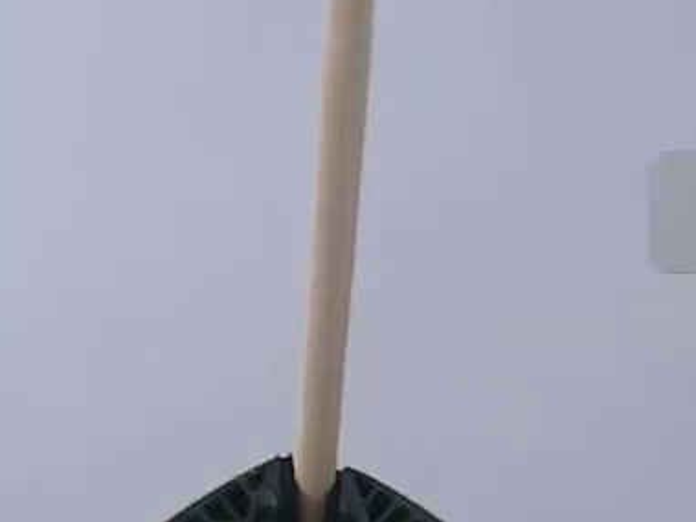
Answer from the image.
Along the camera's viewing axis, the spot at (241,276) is 19 inches out.
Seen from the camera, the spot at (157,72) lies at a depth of 20 inches.
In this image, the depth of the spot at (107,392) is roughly 21 inches.
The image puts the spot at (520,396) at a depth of 17 inches.
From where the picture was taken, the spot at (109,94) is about 20 inches away.
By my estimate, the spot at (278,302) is 19 inches from the camera.
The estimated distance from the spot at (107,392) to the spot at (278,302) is 5 inches.
